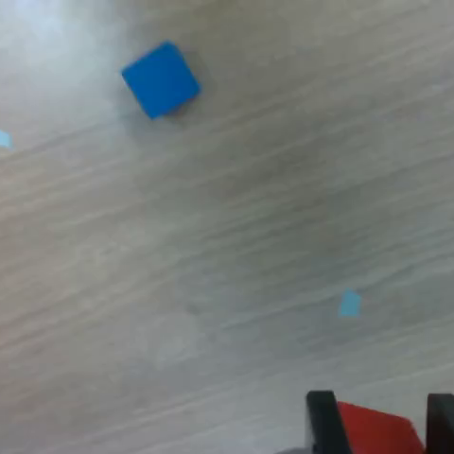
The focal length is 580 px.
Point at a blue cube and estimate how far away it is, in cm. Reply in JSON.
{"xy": [162, 80], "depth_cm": 26.4}
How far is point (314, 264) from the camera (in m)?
0.32
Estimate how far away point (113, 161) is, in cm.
30.0
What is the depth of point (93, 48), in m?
0.28
